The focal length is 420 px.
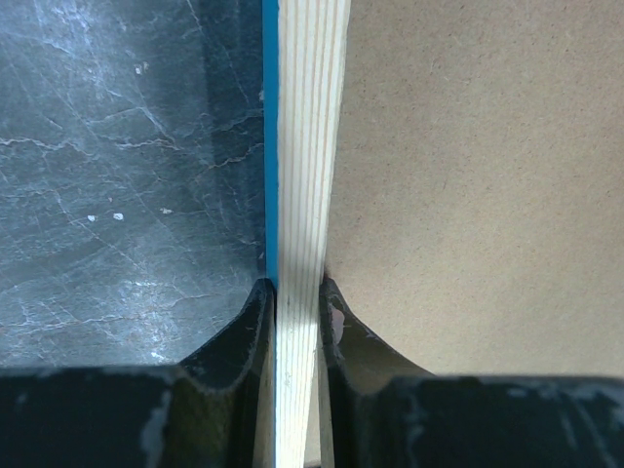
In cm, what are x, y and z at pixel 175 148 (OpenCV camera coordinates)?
(-3.7, -2.3, 11.4)

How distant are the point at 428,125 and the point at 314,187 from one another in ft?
0.12

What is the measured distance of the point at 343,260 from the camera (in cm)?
14.9

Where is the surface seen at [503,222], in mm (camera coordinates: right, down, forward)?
(69, -4, 153)

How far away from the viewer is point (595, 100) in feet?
0.42

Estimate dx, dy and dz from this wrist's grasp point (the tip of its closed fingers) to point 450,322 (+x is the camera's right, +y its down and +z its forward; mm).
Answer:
(66, 20, 38)

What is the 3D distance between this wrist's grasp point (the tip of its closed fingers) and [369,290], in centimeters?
3.0

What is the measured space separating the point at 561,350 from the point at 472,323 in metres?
0.07

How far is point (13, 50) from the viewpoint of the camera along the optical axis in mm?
90

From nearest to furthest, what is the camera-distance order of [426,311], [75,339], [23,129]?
[23,129], [75,339], [426,311]

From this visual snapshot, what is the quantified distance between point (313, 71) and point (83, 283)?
99 millimetres

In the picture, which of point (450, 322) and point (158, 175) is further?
point (450, 322)

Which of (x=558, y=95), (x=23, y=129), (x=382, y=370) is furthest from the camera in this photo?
(x=558, y=95)

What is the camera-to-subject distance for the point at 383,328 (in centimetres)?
18.0

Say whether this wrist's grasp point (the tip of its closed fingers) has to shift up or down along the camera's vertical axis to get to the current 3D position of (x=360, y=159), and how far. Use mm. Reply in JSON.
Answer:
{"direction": "up", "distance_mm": 41}

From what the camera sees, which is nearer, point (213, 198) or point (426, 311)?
point (213, 198)

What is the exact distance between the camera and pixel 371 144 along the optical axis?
0.396ft

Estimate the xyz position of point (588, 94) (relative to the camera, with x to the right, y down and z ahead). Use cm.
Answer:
(8.2, -4.1, 12.5)

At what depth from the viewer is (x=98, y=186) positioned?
4.53 inches

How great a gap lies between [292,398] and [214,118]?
11.7cm

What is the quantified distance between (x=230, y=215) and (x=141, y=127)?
38mm

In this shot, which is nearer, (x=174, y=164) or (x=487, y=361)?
(x=174, y=164)

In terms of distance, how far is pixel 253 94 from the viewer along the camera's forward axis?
0.11 meters

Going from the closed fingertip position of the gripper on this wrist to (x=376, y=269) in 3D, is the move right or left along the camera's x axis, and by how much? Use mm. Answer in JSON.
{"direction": "right", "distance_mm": 29}

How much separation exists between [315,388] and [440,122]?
11.9cm

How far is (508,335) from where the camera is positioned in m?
0.20

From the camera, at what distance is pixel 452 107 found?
11.9 centimetres
